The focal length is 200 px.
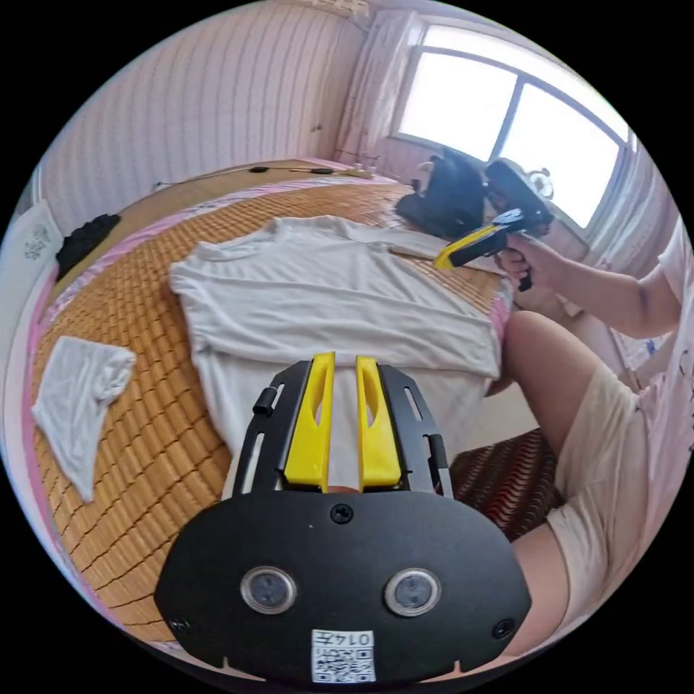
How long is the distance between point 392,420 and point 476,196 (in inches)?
45.59

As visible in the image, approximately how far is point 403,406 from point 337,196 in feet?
3.89

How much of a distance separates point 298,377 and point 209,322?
0.31m

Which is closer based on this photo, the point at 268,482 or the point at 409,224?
the point at 268,482

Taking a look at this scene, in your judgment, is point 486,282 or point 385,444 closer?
point 385,444

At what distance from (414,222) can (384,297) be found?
2.357 feet

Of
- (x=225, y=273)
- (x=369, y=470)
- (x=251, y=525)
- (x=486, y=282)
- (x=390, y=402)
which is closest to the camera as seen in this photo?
(x=251, y=525)

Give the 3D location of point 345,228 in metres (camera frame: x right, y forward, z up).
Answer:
(-0.018, 0.622, 0.436)

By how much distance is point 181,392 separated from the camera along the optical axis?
0.833 feet

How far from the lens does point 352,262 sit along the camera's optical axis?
1.682 ft

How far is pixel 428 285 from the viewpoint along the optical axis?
0.52 meters

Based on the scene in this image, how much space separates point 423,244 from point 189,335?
776 mm

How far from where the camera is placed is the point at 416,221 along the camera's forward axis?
0.85 metres

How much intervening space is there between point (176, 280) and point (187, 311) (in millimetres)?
123

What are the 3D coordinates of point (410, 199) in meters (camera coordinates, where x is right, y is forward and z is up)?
(0.315, 0.847, 0.803)

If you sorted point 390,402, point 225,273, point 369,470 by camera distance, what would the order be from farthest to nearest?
point 225,273 > point 390,402 > point 369,470

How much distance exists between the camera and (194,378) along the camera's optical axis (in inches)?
10.65

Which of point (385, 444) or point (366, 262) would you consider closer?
point (385, 444)

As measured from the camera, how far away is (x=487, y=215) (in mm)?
720

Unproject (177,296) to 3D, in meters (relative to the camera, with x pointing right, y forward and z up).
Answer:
(-0.386, 0.343, 0.131)

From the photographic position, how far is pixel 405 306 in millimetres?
435

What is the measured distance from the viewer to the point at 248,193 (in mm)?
828

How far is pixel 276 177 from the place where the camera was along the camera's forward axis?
1120 mm
